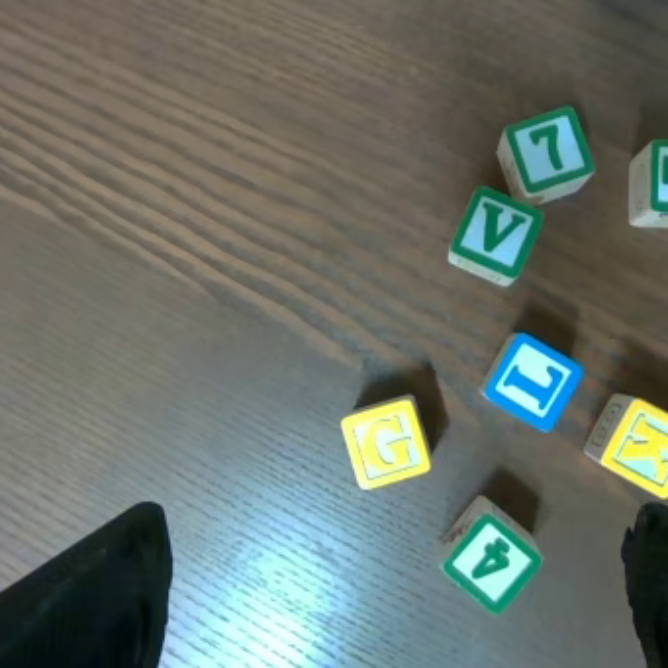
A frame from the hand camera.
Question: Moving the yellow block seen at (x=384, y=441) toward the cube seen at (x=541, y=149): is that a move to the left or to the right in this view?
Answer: right

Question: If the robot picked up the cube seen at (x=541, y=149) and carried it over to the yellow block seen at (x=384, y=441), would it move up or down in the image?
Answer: down

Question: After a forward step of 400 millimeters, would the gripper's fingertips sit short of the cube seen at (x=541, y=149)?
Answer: no

